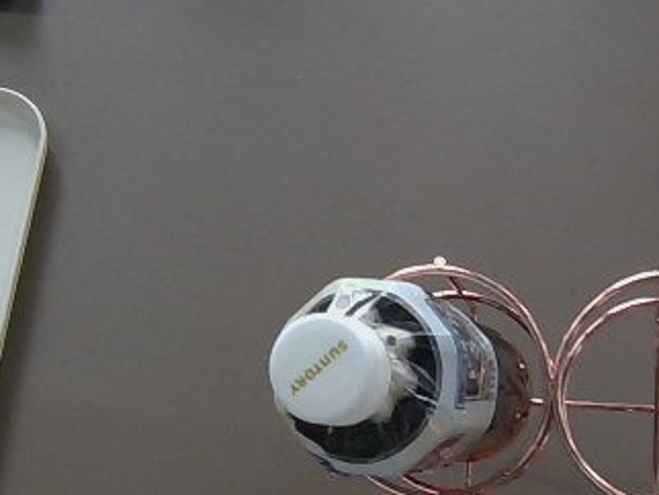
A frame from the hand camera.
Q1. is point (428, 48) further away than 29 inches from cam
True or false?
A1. false

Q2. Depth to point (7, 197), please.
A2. Roughly 0.554 metres from the viewpoint.

